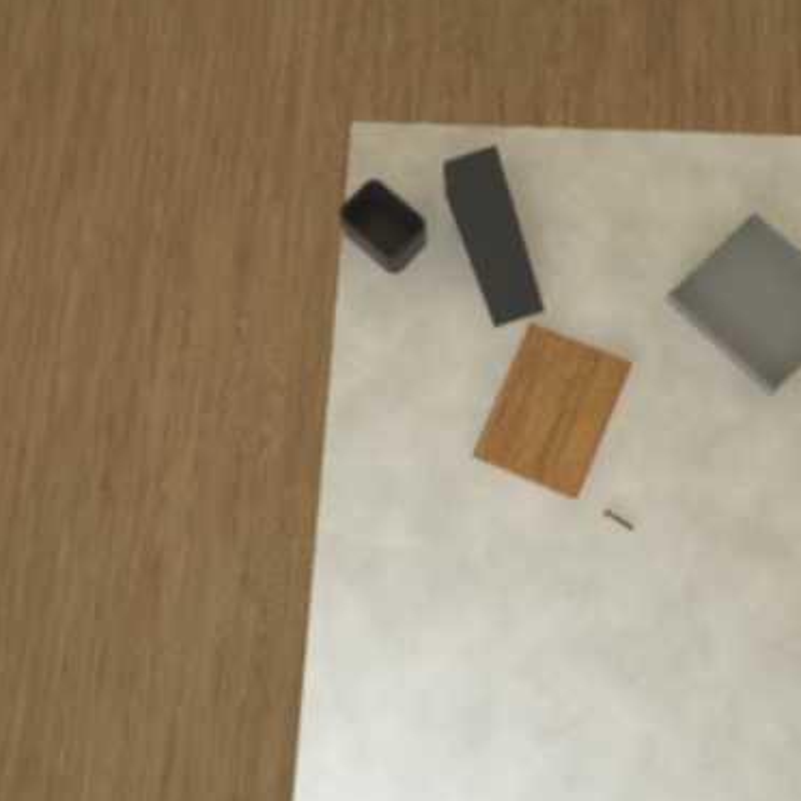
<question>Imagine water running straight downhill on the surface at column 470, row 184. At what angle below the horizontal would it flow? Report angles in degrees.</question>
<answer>25</answer>
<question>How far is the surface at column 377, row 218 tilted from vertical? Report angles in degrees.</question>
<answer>89</answer>
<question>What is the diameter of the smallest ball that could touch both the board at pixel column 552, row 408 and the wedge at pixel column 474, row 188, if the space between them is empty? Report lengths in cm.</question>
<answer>1</answer>
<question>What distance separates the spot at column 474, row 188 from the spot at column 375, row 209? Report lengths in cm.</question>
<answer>13</answer>
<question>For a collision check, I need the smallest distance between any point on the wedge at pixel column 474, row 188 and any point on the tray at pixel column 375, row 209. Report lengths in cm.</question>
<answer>4</answer>
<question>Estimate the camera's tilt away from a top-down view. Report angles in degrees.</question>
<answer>15</answer>
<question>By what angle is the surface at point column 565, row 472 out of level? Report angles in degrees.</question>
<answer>0</answer>
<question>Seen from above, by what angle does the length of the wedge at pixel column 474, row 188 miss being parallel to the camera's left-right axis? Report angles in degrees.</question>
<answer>72</answer>
